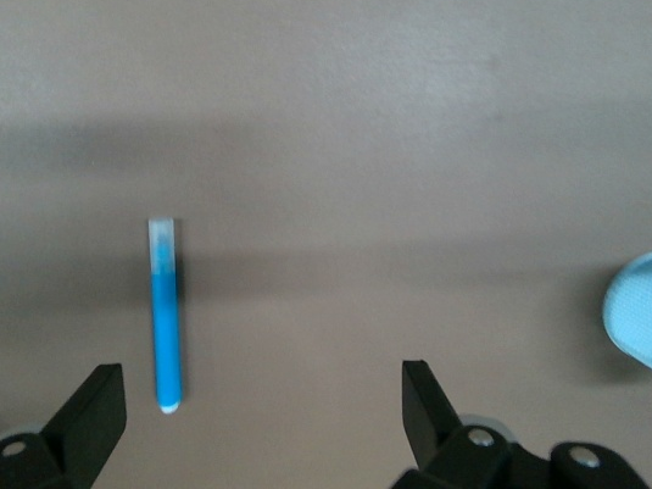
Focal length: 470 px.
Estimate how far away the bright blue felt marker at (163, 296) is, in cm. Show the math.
Physical size ≈ 13.2 cm
Opposite edges: (160, 218), (169, 412)
Size in pixels = √((169 - 160)² + (412 - 218)²) = 194 px
Distance from the camera = focal length · physical size / size in pixels = 470 · 13.2 / 194 = 32.0 cm
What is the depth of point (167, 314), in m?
0.304
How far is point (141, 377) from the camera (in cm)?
32.5
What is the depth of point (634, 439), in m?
0.352
